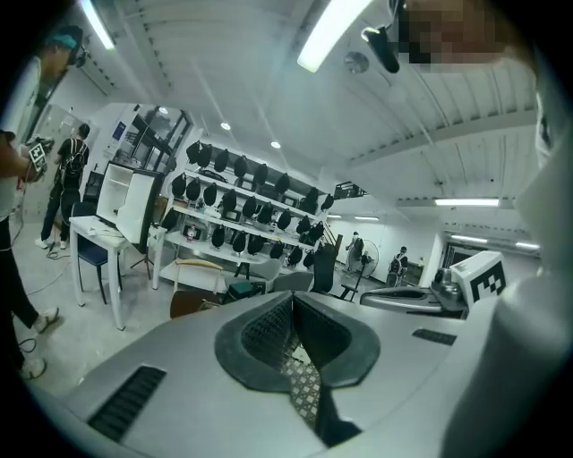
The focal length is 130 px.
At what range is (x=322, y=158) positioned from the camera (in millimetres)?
2712

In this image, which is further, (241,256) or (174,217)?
(241,256)

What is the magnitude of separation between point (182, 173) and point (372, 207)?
536.6 centimetres

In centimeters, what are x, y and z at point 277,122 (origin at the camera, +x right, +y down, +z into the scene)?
(-17.8, -184.2, 202.1)

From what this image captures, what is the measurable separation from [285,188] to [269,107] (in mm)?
1449

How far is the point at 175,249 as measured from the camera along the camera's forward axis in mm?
1727

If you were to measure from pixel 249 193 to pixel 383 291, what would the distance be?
1.545 metres

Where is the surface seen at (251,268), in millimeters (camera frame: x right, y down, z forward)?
(-450, 513, 1572)

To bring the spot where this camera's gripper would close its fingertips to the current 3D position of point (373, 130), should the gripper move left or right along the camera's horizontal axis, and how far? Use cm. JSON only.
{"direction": "right", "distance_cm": 123.5}

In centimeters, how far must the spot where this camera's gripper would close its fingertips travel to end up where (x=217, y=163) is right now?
163.9

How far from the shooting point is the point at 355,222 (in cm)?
558.2

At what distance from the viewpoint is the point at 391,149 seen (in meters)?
1.577

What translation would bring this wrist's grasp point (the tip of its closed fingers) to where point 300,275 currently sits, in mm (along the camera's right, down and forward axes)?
(110, 423, 1147)

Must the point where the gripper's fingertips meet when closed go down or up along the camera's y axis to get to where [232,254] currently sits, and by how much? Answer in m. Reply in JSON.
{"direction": "down", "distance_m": 0.290}

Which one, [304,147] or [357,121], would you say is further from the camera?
[304,147]

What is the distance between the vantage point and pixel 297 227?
5.682ft

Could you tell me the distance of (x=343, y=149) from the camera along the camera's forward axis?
223.8cm

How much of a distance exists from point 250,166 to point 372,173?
97.75 inches

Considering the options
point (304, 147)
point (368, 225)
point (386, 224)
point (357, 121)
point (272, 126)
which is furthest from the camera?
point (368, 225)

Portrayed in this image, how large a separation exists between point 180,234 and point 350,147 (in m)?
3.001

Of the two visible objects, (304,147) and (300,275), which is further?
(304,147)

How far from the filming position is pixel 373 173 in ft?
8.222

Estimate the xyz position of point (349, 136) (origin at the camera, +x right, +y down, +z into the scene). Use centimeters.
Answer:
(100.3, -148.2, 185.7)

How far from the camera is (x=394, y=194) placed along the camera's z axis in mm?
2942

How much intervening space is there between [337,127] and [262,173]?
4.720ft

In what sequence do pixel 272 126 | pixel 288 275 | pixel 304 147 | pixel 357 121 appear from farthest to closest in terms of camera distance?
pixel 304 147, pixel 272 126, pixel 357 121, pixel 288 275

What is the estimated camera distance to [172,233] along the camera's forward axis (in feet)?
4.502
